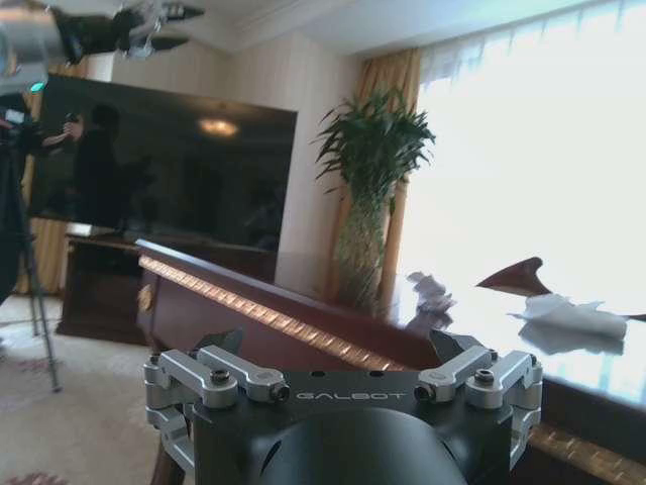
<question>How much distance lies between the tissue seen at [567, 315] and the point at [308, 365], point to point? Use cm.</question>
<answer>approx. 26.3 centimetres</answer>
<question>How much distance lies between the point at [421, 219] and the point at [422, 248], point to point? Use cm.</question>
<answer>approx. 20.2 centimetres</answer>
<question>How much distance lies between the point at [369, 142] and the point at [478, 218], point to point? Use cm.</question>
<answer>approx. 90.7 centimetres</answer>
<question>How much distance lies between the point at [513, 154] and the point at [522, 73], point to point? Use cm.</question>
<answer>approx. 49.6 centimetres</answer>
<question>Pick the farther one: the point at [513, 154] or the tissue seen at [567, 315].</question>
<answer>the point at [513, 154]</answer>
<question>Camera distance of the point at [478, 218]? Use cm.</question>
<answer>approx. 250.1 centimetres</answer>
